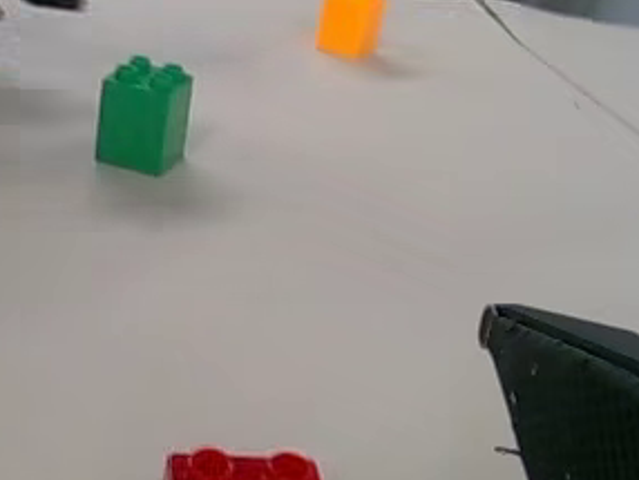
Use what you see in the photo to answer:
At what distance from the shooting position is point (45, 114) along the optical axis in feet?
1.42

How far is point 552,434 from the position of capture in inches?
3.74

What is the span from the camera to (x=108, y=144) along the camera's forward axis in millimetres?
377

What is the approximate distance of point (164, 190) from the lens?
39.1 cm

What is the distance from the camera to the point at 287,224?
387mm

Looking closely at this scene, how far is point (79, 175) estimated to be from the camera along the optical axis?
15.23 inches

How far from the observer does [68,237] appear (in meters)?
0.34

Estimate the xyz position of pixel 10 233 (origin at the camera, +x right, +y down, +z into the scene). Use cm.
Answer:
(-12.2, -0.3, 33.3)

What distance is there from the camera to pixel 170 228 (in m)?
0.36

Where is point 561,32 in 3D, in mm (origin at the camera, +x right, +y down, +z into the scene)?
(195, -172, 781)

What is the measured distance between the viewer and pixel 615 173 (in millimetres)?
515
